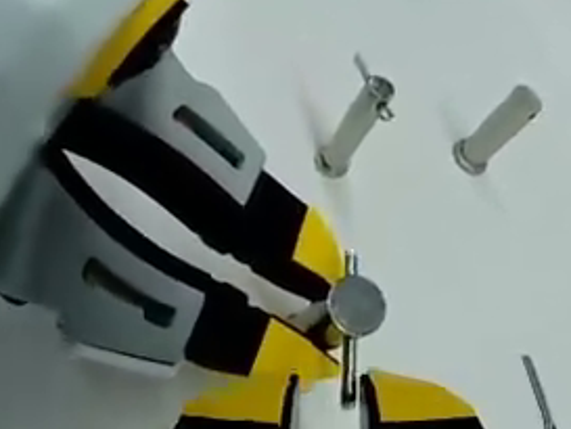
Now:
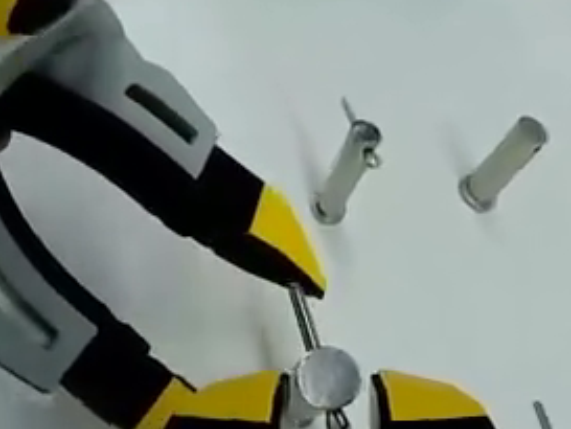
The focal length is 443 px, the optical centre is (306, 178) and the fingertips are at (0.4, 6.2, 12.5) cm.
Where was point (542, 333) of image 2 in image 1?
[529, 293]
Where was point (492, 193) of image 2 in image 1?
[485, 157]
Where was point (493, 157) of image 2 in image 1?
[488, 122]
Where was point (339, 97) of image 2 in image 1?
[352, 53]
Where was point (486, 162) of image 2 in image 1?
[481, 126]
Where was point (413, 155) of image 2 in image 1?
[413, 118]
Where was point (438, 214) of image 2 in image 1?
[434, 173]
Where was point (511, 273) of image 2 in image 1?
[501, 233]
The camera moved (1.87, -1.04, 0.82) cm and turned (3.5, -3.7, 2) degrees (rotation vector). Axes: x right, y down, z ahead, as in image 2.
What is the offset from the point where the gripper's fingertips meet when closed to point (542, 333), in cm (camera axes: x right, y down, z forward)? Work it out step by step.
In image 1: (529, 293)
Lens distortion: too large to triangulate
Estimated depth ~ 21.4 cm
Right of the camera ~ 13.3 cm
Down from the camera ~ 8.8 cm
From the fingertips = (right, down, depth) - fingertips = (13.3, 8.8, 21.4) - (0.4, 6.2, 12.5) = (12.9, 2.6, 8.9) cm
If I closed now, would that point be between the fingertips? no
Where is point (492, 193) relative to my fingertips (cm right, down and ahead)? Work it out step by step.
In image 1: (485, 157)
Lens distortion: significant, but it mostly cancels in the depth
With the camera's turn undone = (485, 157) rotated by (-3.5, 3.7, -2) degrees = (519, 177)
Shift in x = 519 - 492 = 27 px
Pixels from centre = 519 - 306 = 213 px
Depth = (focal length * move right - pixels from centre * move ahead) / shift = (443 * 1.87 - 213 * 0.82) / 27 = (828.41 - 174.66) / 27 = 653.75 / 27 = 24.2 cm
Right of the camera ~ 10.8 cm
Down from the camera ~ 0.9 cm
From the fingertips = (right, down, depth) - fingertips = (10.8, 0.9, 24.2) - (0.4, 6.2, 12.5) = (10.4, -5.3, 11.7) cm
If I closed now, would that point be between the fingertips? no
